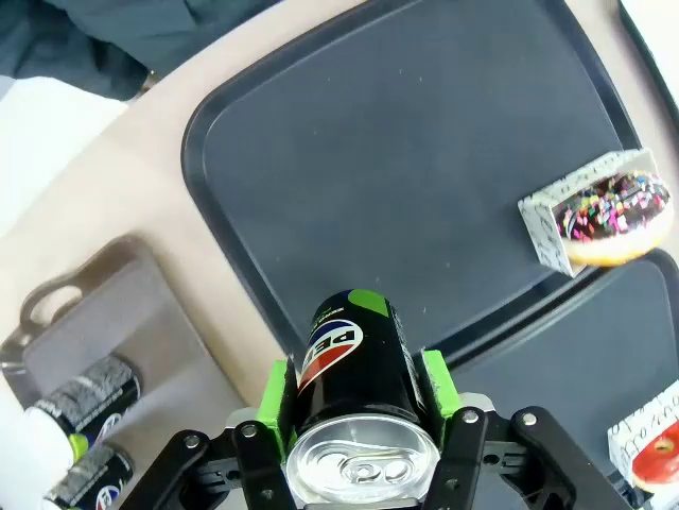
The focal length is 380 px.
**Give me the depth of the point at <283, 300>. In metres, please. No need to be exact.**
0.29 m.

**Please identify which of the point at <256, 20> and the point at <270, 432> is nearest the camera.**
The point at <270, 432>.

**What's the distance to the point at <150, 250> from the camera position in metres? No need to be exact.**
0.29 m.

